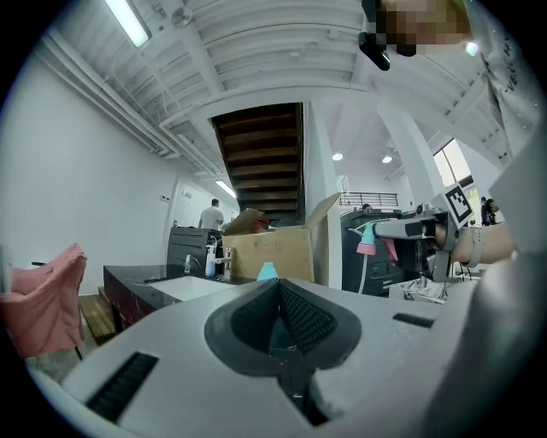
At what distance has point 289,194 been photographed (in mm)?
2440

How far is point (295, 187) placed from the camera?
2307mm

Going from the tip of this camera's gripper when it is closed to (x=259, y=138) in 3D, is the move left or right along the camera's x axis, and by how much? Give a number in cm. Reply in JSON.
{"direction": "left", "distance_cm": 24.3}

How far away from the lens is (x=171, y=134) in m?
1.488

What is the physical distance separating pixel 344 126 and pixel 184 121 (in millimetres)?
3031

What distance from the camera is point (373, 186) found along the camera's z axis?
430.7 cm

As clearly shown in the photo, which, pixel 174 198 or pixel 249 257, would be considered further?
pixel 174 198

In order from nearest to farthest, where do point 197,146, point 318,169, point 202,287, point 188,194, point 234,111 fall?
point 202,287 → point 318,169 → point 234,111 → point 197,146 → point 188,194

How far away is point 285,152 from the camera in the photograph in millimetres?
1863

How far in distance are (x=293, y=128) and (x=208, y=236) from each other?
179.6cm

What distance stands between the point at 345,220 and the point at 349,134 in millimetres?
2575

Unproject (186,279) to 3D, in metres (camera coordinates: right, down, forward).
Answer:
(-0.456, 0.318, 0.551)

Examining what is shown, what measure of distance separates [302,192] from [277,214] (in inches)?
29.93

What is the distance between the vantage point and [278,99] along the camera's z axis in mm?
1205

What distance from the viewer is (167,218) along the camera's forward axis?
2170 millimetres

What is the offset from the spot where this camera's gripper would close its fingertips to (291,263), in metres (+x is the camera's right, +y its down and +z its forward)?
(0.074, 0.188, 0.538)

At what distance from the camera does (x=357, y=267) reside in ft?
2.918

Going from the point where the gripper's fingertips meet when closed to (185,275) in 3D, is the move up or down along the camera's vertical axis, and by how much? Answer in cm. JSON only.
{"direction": "down", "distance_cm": 26.9}

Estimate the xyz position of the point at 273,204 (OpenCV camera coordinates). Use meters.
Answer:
(-0.048, -0.266, 2.674)

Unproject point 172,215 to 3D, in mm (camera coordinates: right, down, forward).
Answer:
(-2155, -51, 2280)

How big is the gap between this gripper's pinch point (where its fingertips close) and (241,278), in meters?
0.669

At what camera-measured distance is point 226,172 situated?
3040mm

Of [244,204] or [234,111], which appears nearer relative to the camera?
[234,111]

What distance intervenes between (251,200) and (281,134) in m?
1.376

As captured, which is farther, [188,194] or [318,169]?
[188,194]

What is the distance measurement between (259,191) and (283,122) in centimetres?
130.1

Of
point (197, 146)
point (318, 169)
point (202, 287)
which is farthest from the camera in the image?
point (197, 146)
